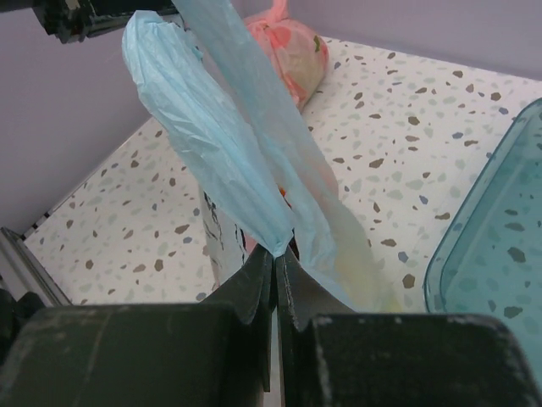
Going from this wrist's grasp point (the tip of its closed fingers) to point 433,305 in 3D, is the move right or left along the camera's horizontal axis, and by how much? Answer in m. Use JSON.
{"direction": "right", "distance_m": 0.149}

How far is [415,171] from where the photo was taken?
486 millimetres

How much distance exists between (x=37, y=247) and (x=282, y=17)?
2.016 feet

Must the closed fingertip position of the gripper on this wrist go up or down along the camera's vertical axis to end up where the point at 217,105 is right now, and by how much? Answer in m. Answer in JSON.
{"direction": "up", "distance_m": 0.053}

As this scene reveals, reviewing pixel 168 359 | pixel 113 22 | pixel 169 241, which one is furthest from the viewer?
pixel 169 241

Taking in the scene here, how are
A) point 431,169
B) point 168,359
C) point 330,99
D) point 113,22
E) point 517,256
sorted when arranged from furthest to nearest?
point 330,99, point 431,169, point 517,256, point 113,22, point 168,359

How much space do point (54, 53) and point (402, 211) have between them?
0.65 m

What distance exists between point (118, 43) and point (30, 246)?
16.79 inches

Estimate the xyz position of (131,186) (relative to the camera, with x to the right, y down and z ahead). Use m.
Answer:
(-0.275, -0.043, 0.625)

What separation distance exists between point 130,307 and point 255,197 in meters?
0.08

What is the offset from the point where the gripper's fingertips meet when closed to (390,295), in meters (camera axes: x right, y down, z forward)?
(0.140, 0.088, 0.258)

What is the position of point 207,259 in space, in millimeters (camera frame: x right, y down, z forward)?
(-105, 76, 499)

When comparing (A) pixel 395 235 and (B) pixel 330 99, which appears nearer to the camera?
(A) pixel 395 235

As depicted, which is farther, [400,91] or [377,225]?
[400,91]

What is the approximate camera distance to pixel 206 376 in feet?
0.10

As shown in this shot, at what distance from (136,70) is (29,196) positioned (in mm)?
707

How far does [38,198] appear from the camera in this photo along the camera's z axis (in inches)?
26.39

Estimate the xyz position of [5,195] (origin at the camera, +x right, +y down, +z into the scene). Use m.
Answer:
(-0.516, -0.025, 0.624)

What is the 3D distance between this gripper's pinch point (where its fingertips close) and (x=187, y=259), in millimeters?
389

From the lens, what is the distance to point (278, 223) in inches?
4.68

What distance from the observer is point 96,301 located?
1.678 feet

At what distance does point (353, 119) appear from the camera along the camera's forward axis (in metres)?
0.57

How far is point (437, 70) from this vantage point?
1.895 ft

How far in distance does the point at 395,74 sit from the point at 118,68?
1.798 ft

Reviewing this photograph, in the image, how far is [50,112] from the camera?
620 millimetres

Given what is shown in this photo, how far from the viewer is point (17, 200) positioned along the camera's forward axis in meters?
0.64
